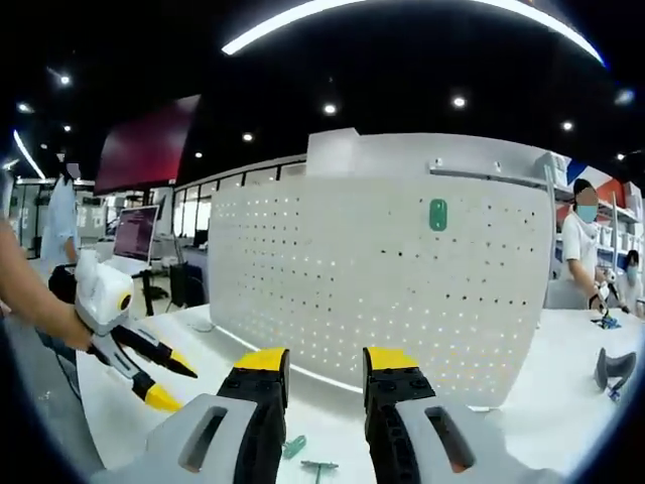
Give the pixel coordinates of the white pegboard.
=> <383, 282>
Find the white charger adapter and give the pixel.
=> no white charger adapter visible
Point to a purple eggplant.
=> no purple eggplant visible
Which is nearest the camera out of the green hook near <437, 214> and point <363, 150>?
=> the green hook near <437, 214>
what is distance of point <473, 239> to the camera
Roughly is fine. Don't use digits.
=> twenty-four centimetres
